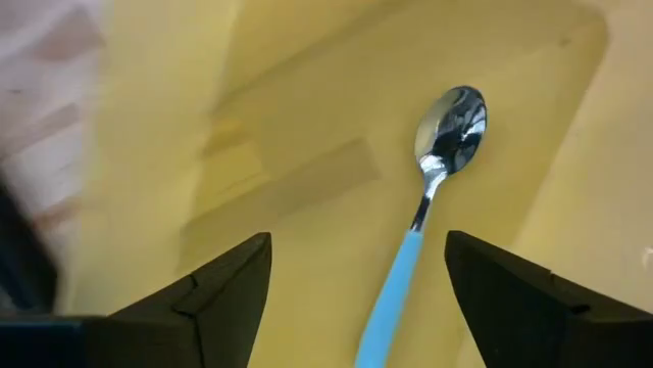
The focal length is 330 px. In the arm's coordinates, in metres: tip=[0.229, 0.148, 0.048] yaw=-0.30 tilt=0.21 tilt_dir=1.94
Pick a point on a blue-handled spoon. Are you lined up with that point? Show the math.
Blue-handled spoon: at (408, 253)
Spot straight below the gripper: (365, 203)
Error right in the image ≈ 0.022 m
Error up in the image ≈ -0.025 m
Image right, in the arm's axes = (cos(yaw), sin(yaw)) = (cos(-0.30), sin(-0.30)) = (0.955, -0.296)
Image up, in the arm's axes = (-sin(yaw), cos(yaw)) = (0.296, 0.955)
Move = error right * image right + error up * image up = 0.022 * (0.955, -0.296) + (-0.025) * (0.296, 0.955) = (0.014, -0.030) m
New position = tip + move = (0.229, 0.148) + (0.014, -0.030) = (0.243, 0.118) m
Distance to move = sqrt(0.014^2 + (-0.030)^2) = 0.033 m
Lined up (within 0.02 m)? 0.033 >= 0.02, so no
